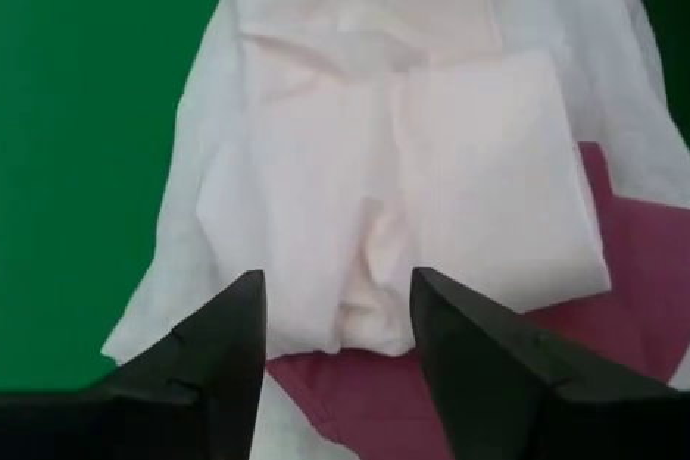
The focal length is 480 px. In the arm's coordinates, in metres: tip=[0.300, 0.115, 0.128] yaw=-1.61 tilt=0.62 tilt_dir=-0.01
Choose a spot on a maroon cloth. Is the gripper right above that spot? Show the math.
Maroon cloth: pixel (611, 315)
Where the gripper would land: (314, 323)
Offset right in the image ≈ 0.095 m
Offset up in the image ≈ 0.000 m
Image right, in the arm's axes = (cos(yaw), sin(yaw)) = (cos(-1.61), sin(-1.61)) = (-0.039, -0.999)
Image up, in the arm's axes = (-sin(yaw), cos(yaw)) = (0.999, -0.039)
Move = offset right · image right + offset up · image up = 0.095 · (-0.039, -0.999) + 0.000 · (0.999, -0.039) = (-0.004, -0.095) m
New position = tip + move = (0.300, 0.115) + (-0.004, -0.095) = (0.296, 0.020) m
Distance to move = √((-0.004)² + (-0.095)²) = 0.095 m
Lined up (within 0.02 m)? 0.095 ≥ 0.02, so no
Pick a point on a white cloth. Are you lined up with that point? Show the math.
White cloth: pixel (570, 9)
Where the gripper would land: (314, 323)
Offset right in the image ≈ 0.108 m
Offset up in the image ≈ 0.128 m
Image right, in the arm's axes = (cos(yaw), sin(yaw)) = (cos(-1.61), sin(-1.61)) = (-0.039, -0.999)
Image up, in the arm's axes = (-sin(yaw), cos(yaw)) = (0.999, -0.039)
Move = offset right · image right + offset up · image up = 0.108 · (-0.039, -0.999) + 0.128 · (0.999, -0.039) = (0.124, -0.113) m
New position = tip + move = (0.300, 0.115) + (0.124, -0.113) = (0.424, 0.002) m
Distance to move = √(0.124² + (-0.113)²) = 0.168 m
Lined up (within 0.02 m)? 0.168 ≥ 0.02, so no
